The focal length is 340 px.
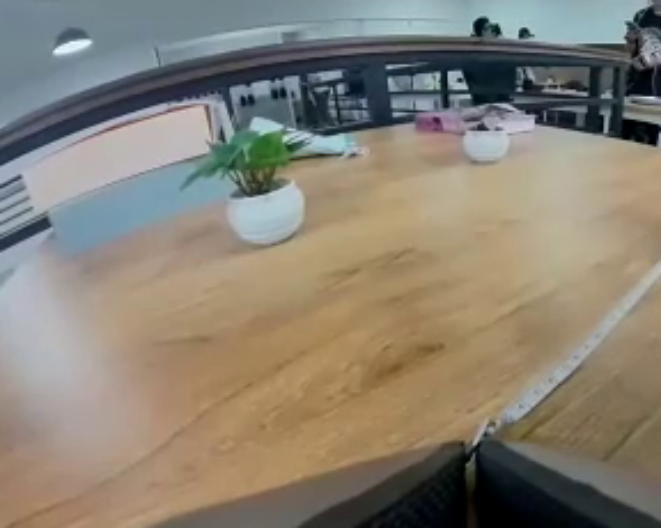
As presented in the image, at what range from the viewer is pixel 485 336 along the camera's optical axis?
15.1 cm

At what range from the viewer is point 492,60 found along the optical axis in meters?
0.983

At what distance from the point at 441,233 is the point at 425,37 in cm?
91.5

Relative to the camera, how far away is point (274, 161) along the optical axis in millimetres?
266

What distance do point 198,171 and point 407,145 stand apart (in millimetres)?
422

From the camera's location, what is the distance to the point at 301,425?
0.450 ft

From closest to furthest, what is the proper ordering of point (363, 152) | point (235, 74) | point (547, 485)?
1. point (547, 485)
2. point (363, 152)
3. point (235, 74)

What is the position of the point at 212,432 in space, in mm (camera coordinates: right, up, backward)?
(-53, -70, -146)

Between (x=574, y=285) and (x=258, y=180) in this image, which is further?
(x=258, y=180)

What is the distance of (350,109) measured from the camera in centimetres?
464.5

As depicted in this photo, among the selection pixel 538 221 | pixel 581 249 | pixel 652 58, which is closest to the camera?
pixel 581 249

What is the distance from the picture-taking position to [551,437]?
0.316 ft

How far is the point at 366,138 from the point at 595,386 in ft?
2.292

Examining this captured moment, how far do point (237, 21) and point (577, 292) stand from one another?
21.282ft

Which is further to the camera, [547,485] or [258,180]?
[258,180]

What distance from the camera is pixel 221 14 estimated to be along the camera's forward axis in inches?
197.52

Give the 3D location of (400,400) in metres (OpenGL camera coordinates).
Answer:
(0.026, -0.056, -0.134)

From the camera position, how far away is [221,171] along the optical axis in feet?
0.878

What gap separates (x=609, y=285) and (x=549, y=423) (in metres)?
0.108

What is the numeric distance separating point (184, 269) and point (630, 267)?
336 millimetres

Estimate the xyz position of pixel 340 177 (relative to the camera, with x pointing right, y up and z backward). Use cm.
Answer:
(1.1, 11.2, -45.9)

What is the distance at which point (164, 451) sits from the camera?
0.467 feet

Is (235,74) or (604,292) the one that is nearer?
(604,292)
